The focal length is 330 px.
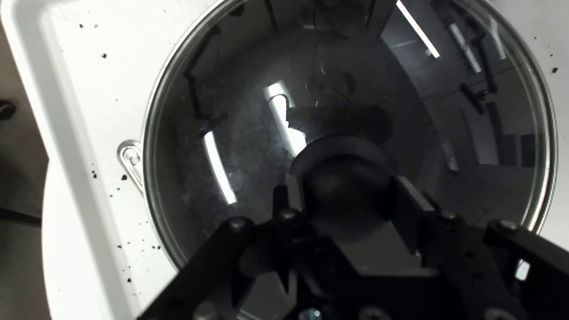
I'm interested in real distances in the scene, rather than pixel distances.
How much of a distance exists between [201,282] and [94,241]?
0.31 meters

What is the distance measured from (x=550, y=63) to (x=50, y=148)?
0.46 metres

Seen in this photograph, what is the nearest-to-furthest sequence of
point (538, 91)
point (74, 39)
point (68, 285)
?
1. point (538, 91)
2. point (74, 39)
3. point (68, 285)

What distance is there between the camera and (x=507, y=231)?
0.379 feet

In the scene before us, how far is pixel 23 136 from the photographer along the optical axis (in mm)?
1137

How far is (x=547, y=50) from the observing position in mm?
277

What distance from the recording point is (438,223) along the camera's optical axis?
12.2 cm

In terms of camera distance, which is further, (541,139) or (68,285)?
(68,285)

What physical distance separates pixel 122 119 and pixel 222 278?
0.28 m

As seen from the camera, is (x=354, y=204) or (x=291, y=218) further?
(x=354, y=204)

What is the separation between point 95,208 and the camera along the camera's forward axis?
34.1 cm

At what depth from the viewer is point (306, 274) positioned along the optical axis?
93 millimetres

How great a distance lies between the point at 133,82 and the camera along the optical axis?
0.31 m

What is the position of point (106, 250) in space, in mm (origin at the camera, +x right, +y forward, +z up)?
(-191, 348, -95)

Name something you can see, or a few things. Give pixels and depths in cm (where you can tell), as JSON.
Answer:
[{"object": "dark knob", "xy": [344, 186], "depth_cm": 15.5}, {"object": "glass lid", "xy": [249, 120]}]

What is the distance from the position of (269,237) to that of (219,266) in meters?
0.03

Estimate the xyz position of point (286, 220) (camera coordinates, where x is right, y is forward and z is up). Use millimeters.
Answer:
(0, 121, -22)

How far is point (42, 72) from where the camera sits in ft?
0.99
